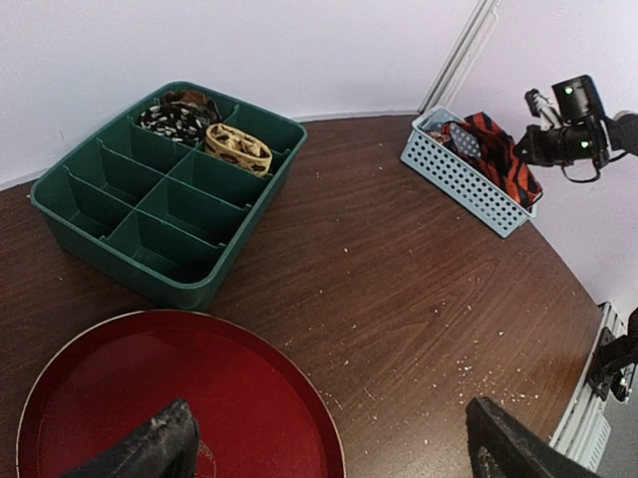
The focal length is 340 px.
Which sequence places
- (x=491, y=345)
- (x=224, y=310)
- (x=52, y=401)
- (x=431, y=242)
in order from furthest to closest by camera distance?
1. (x=431, y=242)
2. (x=491, y=345)
3. (x=224, y=310)
4. (x=52, y=401)

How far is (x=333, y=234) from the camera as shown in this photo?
18.36 inches

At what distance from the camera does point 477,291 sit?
0.493 meters

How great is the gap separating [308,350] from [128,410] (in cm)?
19.8

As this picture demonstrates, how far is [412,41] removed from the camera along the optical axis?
2.123 ft

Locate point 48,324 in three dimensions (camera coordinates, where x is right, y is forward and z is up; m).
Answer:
(-0.295, 0.262, -0.080)

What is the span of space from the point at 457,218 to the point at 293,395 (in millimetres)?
443

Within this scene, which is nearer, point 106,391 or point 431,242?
point 106,391

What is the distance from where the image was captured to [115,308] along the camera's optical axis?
0.303 m

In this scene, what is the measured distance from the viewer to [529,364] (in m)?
0.437

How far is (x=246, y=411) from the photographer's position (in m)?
0.288

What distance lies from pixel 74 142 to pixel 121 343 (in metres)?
0.328

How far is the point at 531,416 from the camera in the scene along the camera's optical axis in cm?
38.0

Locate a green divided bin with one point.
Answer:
(120, 224)

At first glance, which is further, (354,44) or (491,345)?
(354,44)

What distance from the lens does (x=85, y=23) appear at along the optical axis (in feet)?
0.912

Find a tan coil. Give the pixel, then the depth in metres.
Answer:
(237, 147), 0.389 metres

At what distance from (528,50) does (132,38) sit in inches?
32.35

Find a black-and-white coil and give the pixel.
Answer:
(171, 121)

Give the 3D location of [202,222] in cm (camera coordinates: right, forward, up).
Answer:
(-14.9, 37.9, 3.1)
